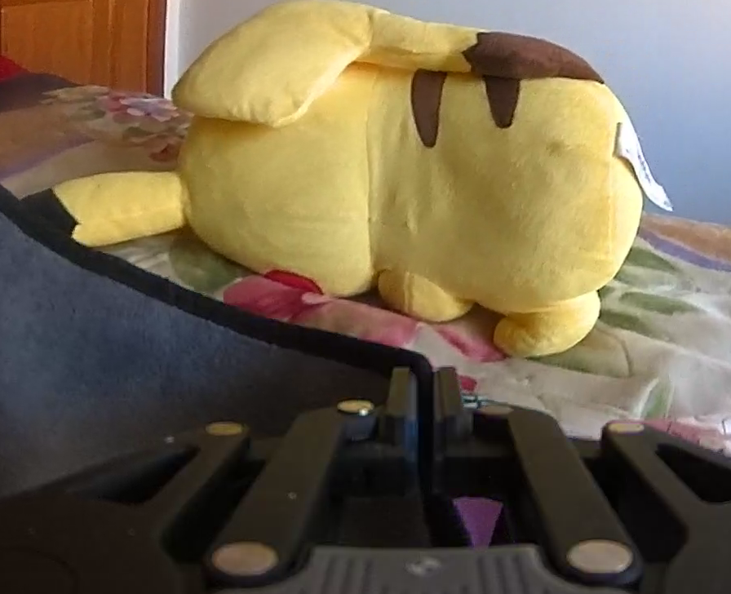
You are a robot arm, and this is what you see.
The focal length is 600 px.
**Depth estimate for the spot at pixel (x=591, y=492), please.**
Relative to the camera, the spot at pixel (x=591, y=492) sits at a depth of 69 millimetres.

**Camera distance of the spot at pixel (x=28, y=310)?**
The range from the camera to the spot at pixel (x=28, y=310) is 199 millimetres.

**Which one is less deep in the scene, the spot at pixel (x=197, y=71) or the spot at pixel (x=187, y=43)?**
Between the spot at pixel (x=197, y=71) and the spot at pixel (x=187, y=43), the one that comes first in depth is the spot at pixel (x=197, y=71).

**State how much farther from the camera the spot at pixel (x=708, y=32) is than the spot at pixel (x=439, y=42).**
In this image, the spot at pixel (x=708, y=32) is behind the spot at pixel (x=439, y=42) by roughly 671 millimetres.

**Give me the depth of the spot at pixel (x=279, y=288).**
The spot at pixel (x=279, y=288) is at a depth of 460 millimetres.

